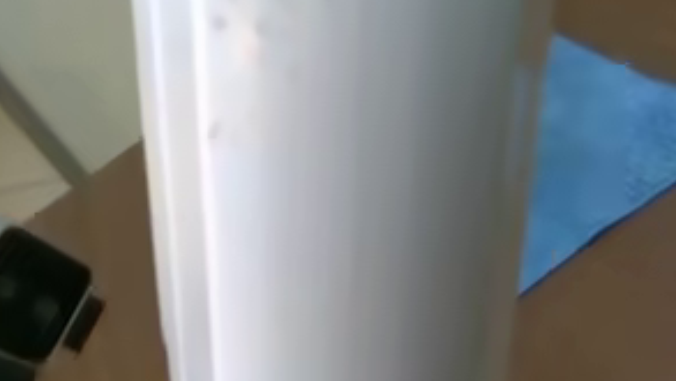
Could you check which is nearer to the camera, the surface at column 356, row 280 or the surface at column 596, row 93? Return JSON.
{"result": "surface at column 356, row 280"}

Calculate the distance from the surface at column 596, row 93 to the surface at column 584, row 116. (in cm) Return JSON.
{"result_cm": 2.6}

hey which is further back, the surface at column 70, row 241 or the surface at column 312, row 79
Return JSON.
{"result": "surface at column 70, row 241"}

